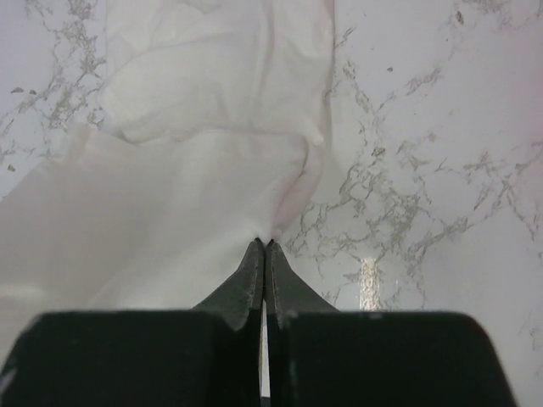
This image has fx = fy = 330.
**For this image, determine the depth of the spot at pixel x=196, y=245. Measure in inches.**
Approximately 11.3 inches.

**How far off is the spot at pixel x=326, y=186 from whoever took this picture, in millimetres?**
Maybe 314 millimetres.

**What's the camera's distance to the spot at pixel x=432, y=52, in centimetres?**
Roughly 31.3 centimetres from the viewpoint.

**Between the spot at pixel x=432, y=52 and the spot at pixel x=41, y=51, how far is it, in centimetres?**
Straight line: 42.5 centimetres.

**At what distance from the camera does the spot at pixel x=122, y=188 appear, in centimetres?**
About 32.7 centimetres.

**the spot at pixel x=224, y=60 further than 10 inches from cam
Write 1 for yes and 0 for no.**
1

